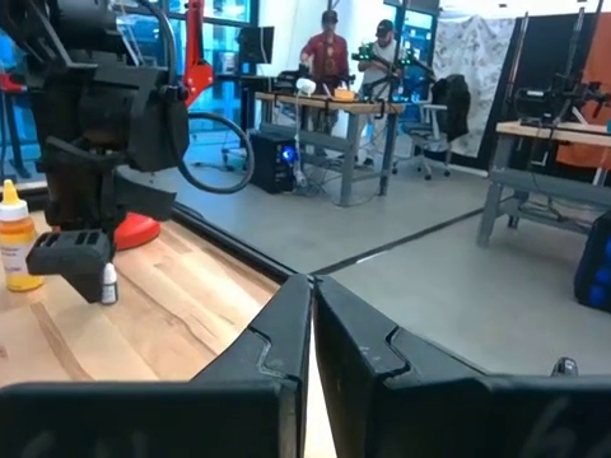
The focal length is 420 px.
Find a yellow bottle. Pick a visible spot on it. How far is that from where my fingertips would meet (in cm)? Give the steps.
Where the fingertips would meet: pixel (319, 301), depth ≈ 10.9 cm
Yellow bottle: pixel (17, 233), depth ≈ 42.8 cm
Forward = object depth - fingertip depth = 42.8 - 10.9 = 31.9 cm
Right of the fingertips ≈ -28.3 cm
Down from the fingertips ≈ -1.5 cm
Distance = √(forward² + right² + down²) = √(31.9² + (-28.3)² + (-1.5)²) = 42.7 cm
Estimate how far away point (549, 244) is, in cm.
278.8
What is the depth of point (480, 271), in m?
2.32
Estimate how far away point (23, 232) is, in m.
0.43
